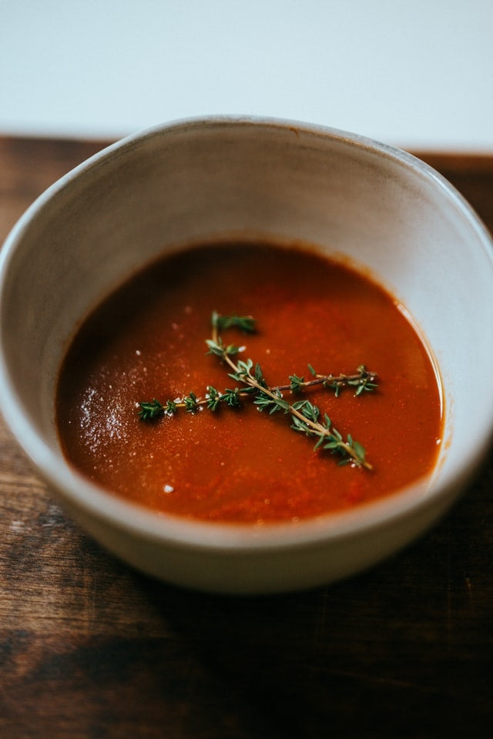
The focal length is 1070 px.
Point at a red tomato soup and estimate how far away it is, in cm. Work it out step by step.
Location: (247, 435)
Edges: (59, 389), (438, 386)
Apparent size = sqrt((438 - 59)^2 + (389 - 386)^2) = 379 px
Actual size: about 10.0 cm
Distance = focal length * actual size / apparent size = 1070 * 10.0 / 379 = 28.2 cm
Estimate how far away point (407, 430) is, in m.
0.27
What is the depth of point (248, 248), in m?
0.32
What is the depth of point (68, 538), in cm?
26.0
